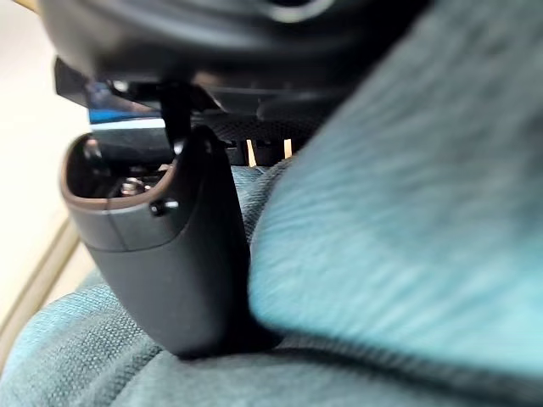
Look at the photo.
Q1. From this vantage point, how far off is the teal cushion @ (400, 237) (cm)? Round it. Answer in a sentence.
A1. Seen from the camera, the teal cushion @ (400, 237) lies at a depth of 5 cm.

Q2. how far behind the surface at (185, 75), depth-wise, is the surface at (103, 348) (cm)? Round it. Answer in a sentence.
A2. Compared with the surface at (185, 75), the surface at (103, 348) is farther from the lens by 3 cm.

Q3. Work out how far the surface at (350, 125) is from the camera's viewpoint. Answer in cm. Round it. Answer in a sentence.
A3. The camera is separated from the surface at (350, 125) by 6 cm.

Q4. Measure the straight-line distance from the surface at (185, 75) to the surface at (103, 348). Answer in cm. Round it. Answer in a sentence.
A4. Measured in 3D, the distance from the surface at (185, 75) to the surface at (103, 348) is 8 cm.

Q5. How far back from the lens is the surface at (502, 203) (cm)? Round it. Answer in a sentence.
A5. The surface at (502, 203) has a depth from the camera of 4 cm.

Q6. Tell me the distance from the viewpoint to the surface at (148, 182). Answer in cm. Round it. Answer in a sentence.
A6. Along the camera's viewing axis, the surface at (148, 182) is 6 cm out.

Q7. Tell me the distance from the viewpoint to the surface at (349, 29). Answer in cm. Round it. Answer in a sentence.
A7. The surface at (349, 29) is at a depth of 4 cm.

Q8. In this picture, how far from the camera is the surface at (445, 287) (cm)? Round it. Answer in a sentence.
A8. The camera is separated from the surface at (445, 287) by 4 cm.

